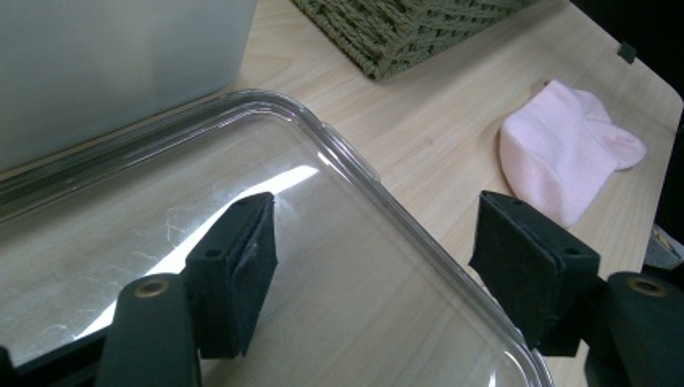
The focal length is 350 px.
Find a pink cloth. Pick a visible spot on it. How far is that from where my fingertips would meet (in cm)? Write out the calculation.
Where the fingertips would meet: pixel (372, 216), depth ≈ 11.4 cm
Pink cloth: pixel (563, 149), depth ≈ 25.5 cm
Forward = object depth − fingertip depth = 25.5 − 11.4 = 14.1 cm
Right of the fingertips ≈ 15.3 cm
Down from the fingertips ≈ -4.0 cm
Distance = √(forward² + right² + down²) = √(14.1² + 15.3² + (-4.0)²) = 21.2 cm
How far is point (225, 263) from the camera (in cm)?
6.6
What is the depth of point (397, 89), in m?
0.22
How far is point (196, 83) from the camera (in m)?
0.15
